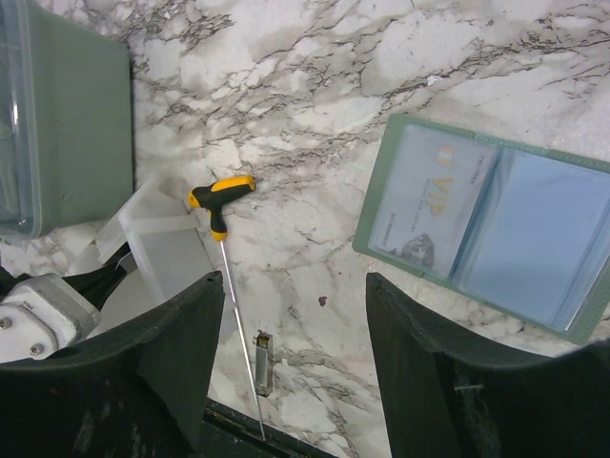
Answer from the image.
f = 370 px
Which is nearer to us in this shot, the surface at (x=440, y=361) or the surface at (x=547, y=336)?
surface at (x=440, y=361)
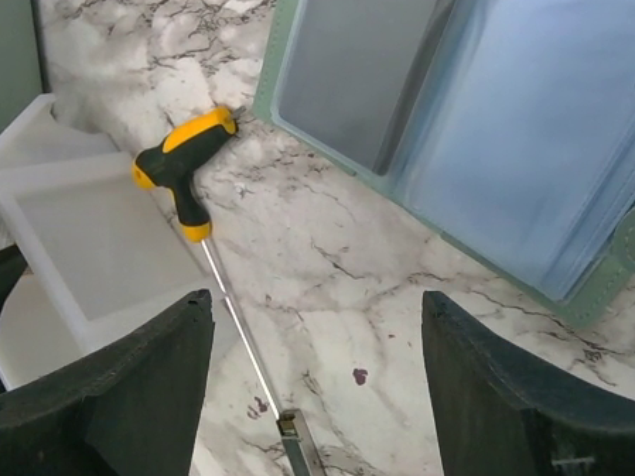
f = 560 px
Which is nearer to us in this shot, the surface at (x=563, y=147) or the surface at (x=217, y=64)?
surface at (x=563, y=147)
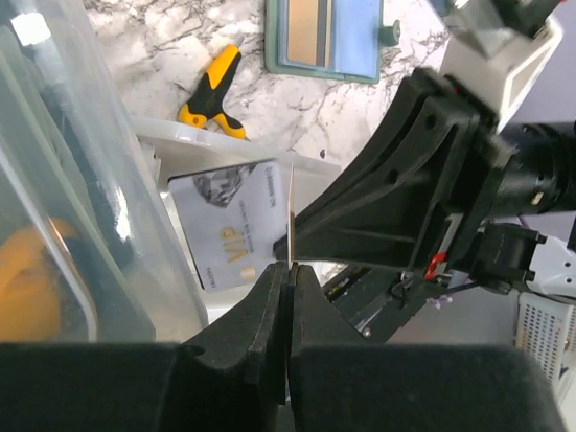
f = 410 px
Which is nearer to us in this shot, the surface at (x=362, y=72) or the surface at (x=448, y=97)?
surface at (x=448, y=97)
